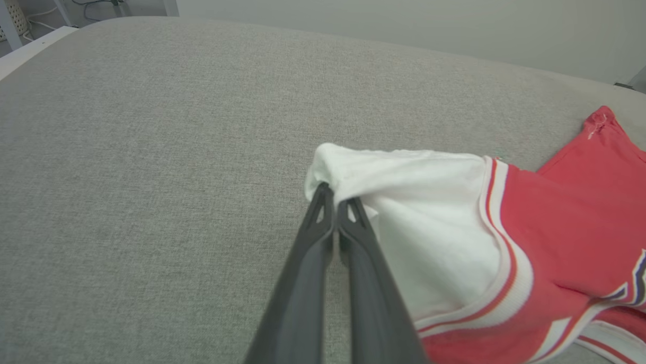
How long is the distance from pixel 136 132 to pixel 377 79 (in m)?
0.246

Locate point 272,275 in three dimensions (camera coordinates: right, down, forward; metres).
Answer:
(-0.031, 0.057, 0.160)

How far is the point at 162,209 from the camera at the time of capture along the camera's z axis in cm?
17.4

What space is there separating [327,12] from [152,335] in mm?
633

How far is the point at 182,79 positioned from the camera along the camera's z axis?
0.255 metres

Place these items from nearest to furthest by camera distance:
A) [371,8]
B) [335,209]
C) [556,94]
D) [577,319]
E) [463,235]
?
[335,209] < [463,235] < [577,319] < [556,94] < [371,8]

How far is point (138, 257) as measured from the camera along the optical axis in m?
0.156

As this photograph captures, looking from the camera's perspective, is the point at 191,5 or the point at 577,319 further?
the point at 191,5

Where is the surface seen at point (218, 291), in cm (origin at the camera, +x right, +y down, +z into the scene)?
(-6.1, 6.4, 15.3)

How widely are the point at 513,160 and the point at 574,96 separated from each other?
248mm

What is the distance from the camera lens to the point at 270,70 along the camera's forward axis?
0.280 m

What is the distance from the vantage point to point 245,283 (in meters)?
0.156

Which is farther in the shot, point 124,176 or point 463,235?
point 124,176

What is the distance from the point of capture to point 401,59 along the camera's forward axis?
0.344 metres

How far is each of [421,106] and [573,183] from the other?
0.158m

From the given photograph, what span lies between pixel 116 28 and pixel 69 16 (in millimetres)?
1094

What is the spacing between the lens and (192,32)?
12.83 inches

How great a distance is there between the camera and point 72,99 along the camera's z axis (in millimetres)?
226

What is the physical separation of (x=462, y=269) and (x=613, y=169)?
28.5cm

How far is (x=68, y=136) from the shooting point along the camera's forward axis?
0.657 feet

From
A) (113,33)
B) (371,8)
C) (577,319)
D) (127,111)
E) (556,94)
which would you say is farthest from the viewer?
(371,8)

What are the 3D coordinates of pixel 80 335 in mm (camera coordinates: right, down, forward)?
(-128, 82, 133)

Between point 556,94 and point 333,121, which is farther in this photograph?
point 556,94
